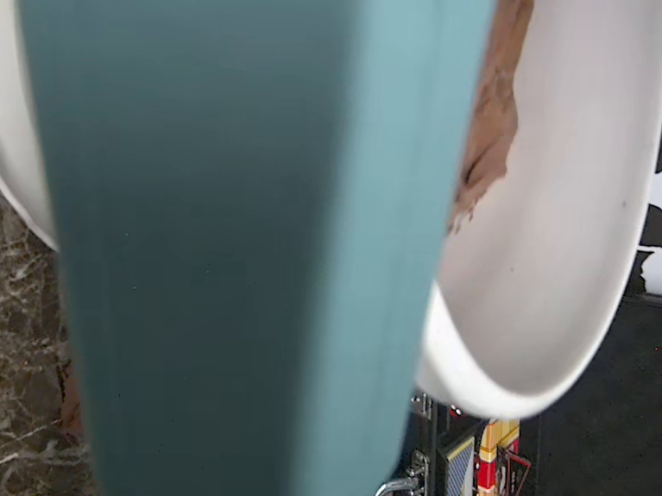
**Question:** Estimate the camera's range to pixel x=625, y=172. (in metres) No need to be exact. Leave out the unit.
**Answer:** 0.25

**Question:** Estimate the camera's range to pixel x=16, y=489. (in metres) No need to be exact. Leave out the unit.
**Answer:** 0.23

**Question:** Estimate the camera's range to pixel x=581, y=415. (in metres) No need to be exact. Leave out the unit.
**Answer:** 0.61

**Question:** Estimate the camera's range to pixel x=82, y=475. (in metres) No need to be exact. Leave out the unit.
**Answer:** 0.26

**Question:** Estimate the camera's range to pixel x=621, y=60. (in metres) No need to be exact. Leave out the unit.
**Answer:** 0.27

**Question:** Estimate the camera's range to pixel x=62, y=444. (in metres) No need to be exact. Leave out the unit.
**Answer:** 0.25

